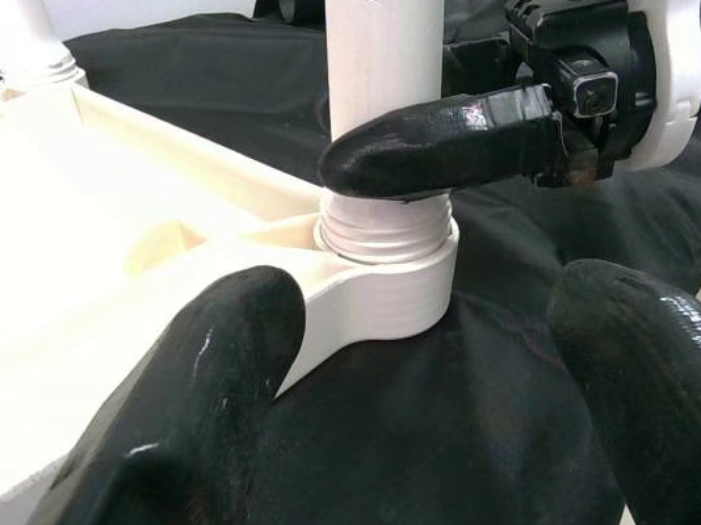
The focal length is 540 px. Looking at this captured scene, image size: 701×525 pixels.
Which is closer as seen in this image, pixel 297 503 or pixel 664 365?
pixel 664 365

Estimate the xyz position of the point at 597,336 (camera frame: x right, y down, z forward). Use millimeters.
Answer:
(37, 11, 79)

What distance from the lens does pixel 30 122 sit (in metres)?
0.346

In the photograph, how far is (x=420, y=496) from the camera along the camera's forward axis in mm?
151

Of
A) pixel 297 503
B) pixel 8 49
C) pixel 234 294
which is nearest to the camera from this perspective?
pixel 234 294

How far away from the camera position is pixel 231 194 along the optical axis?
256 millimetres

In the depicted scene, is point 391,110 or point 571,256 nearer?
point 391,110

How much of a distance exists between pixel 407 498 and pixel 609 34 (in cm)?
14.3

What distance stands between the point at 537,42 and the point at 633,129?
4.0 centimetres

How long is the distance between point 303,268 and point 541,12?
0.110m

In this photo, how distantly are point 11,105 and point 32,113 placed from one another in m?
0.013

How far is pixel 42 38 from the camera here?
0.369 m

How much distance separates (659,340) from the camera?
6.6 centimetres

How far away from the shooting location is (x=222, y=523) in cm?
6.5

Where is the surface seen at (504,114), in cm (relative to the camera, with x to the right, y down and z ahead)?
(4.4, -4.2, 14.9)

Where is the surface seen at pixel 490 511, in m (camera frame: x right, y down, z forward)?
(0.039, 0.070, 0.148)

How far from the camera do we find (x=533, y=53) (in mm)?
160

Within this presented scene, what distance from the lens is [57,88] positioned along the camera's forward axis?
363 millimetres

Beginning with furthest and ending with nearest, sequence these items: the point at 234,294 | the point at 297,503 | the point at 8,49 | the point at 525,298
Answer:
1. the point at 8,49
2. the point at 525,298
3. the point at 297,503
4. the point at 234,294

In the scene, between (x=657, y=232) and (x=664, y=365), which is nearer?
(x=664, y=365)

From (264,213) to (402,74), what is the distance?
109mm

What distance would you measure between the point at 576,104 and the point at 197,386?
0.125 metres

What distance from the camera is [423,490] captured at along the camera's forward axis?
0.152m
